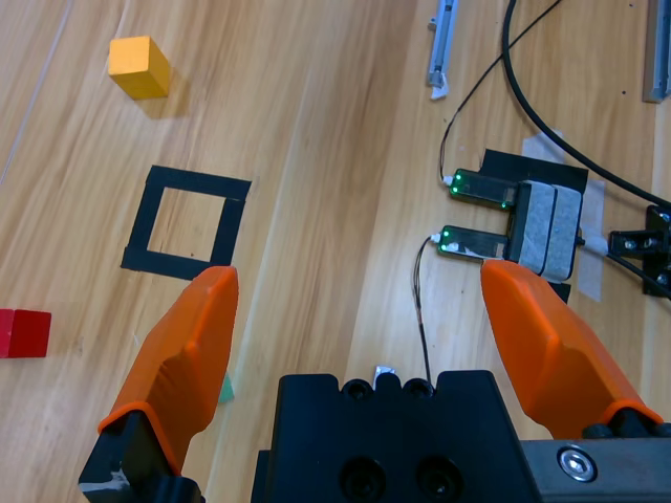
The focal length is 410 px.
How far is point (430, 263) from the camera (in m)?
0.350
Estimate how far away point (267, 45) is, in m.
0.414
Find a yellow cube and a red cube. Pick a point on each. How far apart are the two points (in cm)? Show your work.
Yellow cube: at (138, 65), depth ~ 37.5 cm
Red cube: at (24, 329), depth ~ 34.5 cm
Gap across the image ~ 25.2 cm
Depth gap = 37.5 - 34.5 = 3.0 cm
Distance = sqrt(gap across the image**2 + depth gap**2) = sqrt(25.2**2 + 3.0**2) = 25.4 cm
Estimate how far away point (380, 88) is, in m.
0.391
